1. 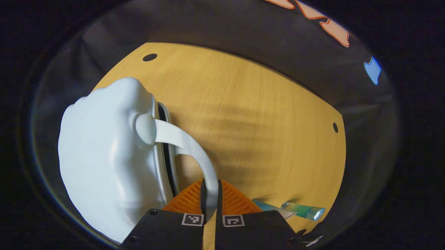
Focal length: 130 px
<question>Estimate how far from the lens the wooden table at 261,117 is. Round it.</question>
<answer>I'd say 25 centimetres.</answer>
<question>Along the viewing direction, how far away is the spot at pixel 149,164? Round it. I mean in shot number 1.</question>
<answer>Maybe 10 centimetres.</answer>
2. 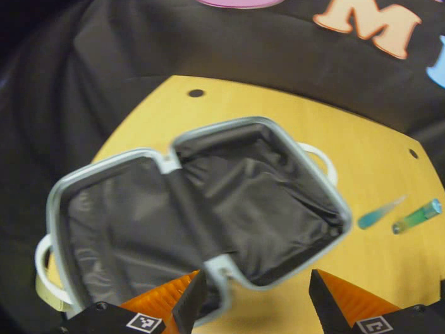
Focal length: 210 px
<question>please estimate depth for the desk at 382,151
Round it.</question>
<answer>About 50 centimetres from the camera.</answer>
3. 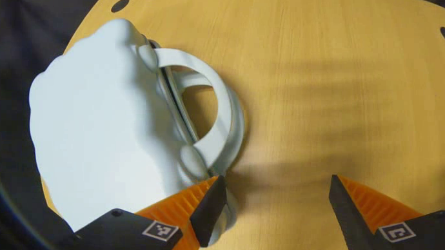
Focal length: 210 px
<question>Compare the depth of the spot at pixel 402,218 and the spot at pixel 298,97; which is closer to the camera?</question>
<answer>It's the spot at pixel 402,218.</answer>
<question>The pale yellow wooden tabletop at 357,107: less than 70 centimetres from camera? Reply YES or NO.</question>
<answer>YES.</answer>
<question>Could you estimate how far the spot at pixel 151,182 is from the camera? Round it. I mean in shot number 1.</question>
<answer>About 9 centimetres from the camera.</answer>
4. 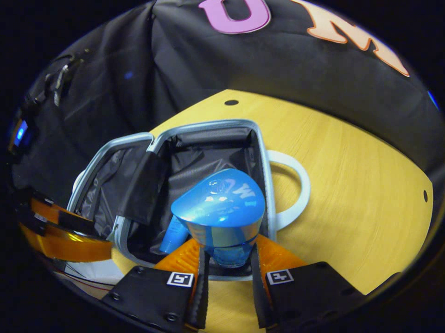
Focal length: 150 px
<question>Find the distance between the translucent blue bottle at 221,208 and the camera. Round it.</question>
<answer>Approximately 7 centimetres.</answer>
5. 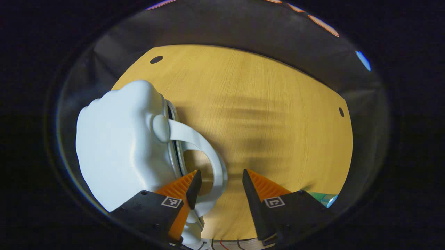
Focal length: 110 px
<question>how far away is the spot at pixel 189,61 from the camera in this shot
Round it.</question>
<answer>It's 25 centimetres away.</answer>
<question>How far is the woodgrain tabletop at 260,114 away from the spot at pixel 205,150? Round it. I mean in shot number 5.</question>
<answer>Looks like 14 centimetres.</answer>
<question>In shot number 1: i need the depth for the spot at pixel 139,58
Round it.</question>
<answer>About 26 centimetres.</answer>
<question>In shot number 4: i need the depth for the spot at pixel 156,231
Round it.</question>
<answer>Approximately 23 centimetres.</answer>
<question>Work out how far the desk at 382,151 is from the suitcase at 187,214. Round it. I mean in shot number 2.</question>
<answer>~62 centimetres</answer>
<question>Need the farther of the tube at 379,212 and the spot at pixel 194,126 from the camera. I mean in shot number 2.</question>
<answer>The spot at pixel 194,126 is deeper.</answer>
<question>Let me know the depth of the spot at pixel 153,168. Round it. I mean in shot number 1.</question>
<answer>That's 10 centimetres.</answer>
